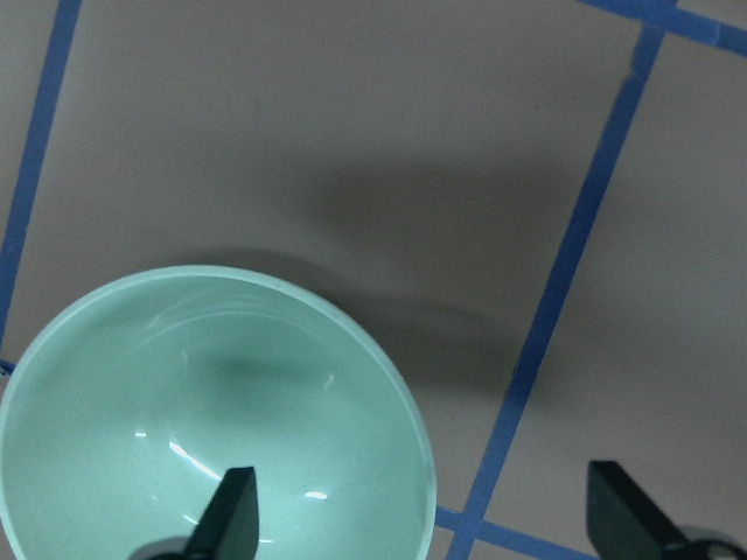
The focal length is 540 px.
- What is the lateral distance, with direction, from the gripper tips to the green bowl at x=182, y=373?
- left by 95 millimeters
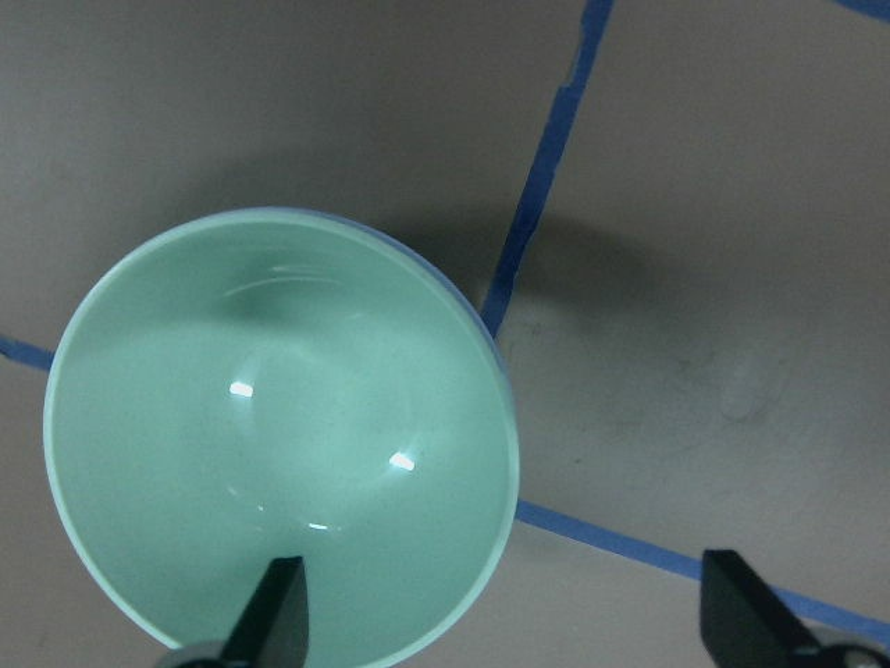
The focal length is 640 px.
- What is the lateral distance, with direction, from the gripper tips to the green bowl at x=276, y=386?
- left by 85 millimeters
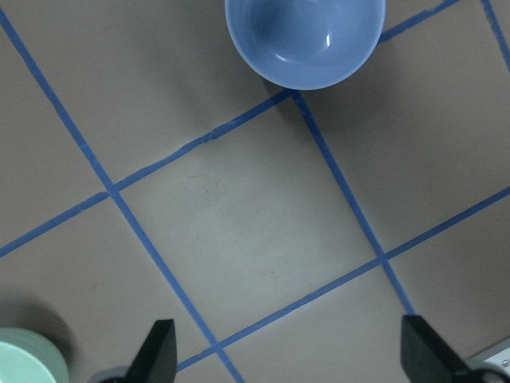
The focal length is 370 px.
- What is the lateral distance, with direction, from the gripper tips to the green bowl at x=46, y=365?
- left by 241 millimeters
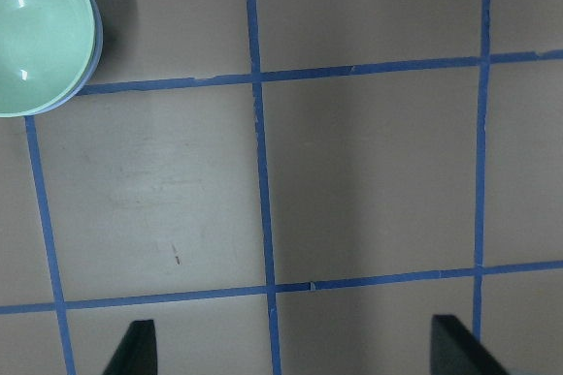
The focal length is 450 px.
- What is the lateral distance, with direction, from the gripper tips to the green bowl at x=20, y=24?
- left by 241 millimeters
